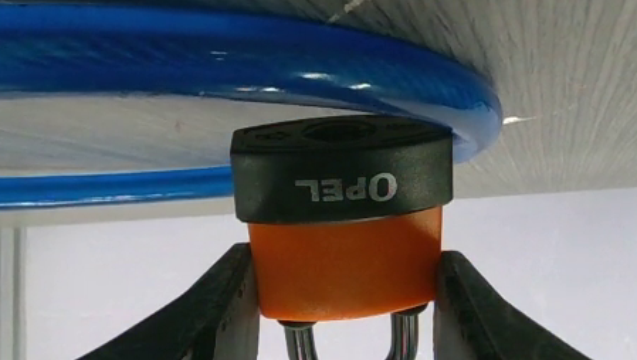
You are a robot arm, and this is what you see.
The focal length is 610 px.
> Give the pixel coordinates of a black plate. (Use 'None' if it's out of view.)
None
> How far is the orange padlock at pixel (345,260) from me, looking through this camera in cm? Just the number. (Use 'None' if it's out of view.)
12.4
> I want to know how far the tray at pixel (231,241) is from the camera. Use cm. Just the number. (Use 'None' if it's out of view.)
None
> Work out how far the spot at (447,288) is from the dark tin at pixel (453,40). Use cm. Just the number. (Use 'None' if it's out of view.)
None
